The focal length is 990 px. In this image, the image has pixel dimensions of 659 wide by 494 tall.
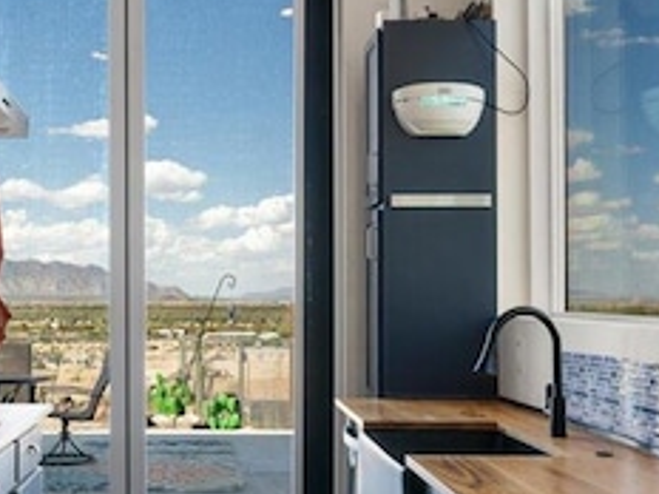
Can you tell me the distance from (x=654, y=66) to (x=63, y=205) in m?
2.49

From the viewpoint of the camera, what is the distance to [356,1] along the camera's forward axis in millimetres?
4268

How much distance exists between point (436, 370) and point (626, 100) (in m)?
1.20

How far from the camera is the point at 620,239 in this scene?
126 inches

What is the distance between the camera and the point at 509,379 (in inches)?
150

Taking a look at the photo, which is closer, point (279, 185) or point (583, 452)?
point (583, 452)

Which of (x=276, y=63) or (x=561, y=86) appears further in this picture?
(x=276, y=63)

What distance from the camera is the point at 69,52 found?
4.32 meters

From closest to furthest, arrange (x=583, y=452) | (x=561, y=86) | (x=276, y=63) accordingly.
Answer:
(x=583, y=452) < (x=561, y=86) < (x=276, y=63)

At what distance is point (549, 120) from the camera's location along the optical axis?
3.83m

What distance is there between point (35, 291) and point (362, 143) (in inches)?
61.7

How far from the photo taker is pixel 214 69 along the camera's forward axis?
14.4 ft

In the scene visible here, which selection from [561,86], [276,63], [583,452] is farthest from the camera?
[276,63]

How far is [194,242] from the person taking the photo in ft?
14.3

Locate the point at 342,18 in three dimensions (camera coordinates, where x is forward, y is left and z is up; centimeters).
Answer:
(428, -4, 96)

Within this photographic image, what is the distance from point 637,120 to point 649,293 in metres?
0.52

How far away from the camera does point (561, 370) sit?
9.85 feet

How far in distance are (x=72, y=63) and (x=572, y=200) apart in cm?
219

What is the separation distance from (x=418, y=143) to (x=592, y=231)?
2.30 ft

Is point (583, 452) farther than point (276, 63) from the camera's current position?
No

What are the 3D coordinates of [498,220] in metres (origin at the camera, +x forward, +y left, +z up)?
(3.89, -0.62, 0.10)

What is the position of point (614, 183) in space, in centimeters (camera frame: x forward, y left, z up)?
(326, -87, 19)

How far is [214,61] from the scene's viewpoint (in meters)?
4.40
